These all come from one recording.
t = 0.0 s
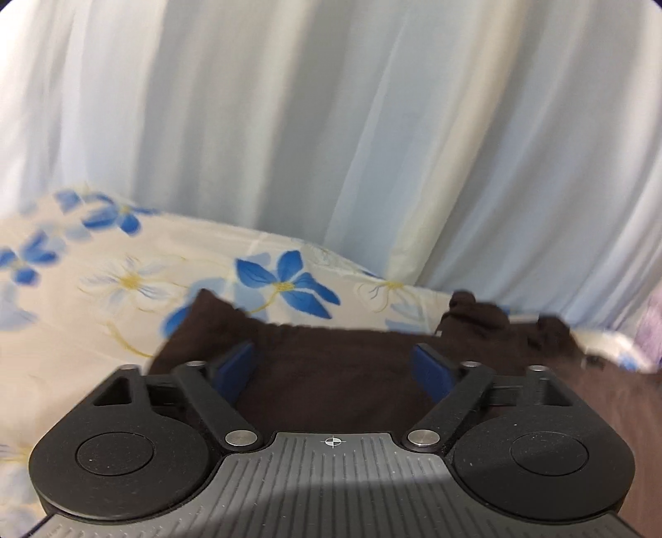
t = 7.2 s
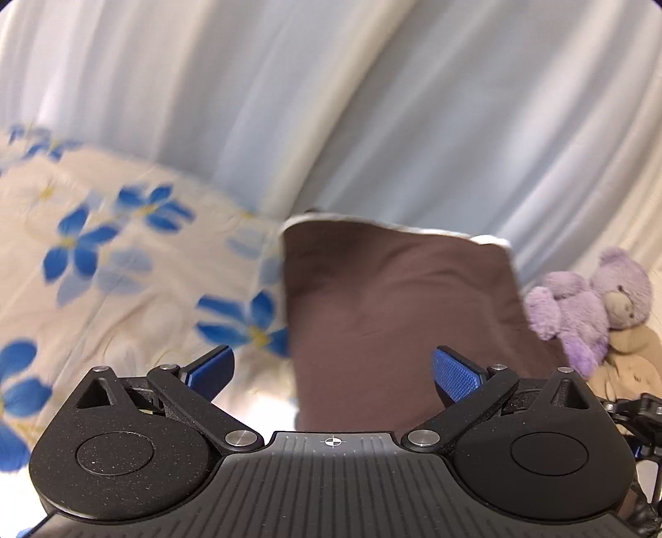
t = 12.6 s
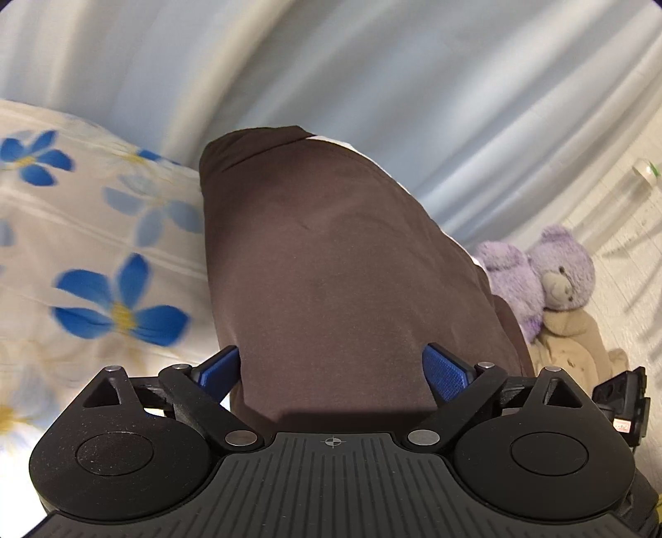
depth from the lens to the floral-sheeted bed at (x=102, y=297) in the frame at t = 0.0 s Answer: 8.4 in from the camera.
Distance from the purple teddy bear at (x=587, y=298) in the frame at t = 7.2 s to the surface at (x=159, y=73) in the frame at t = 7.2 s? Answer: 36.2 in or so.
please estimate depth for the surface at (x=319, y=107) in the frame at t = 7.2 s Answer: I'd say 15.4 in.
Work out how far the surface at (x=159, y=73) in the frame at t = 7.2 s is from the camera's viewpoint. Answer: Around 13.5 in.
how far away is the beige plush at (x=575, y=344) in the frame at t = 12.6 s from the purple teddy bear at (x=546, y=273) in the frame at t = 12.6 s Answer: ~7.2 in
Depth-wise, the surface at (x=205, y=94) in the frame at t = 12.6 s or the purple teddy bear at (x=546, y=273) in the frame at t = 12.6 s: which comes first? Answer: Looks like the surface at (x=205, y=94) in the frame at t = 12.6 s.
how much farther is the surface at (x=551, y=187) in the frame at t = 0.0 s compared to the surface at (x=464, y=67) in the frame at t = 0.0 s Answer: Approximately 3.5 in.
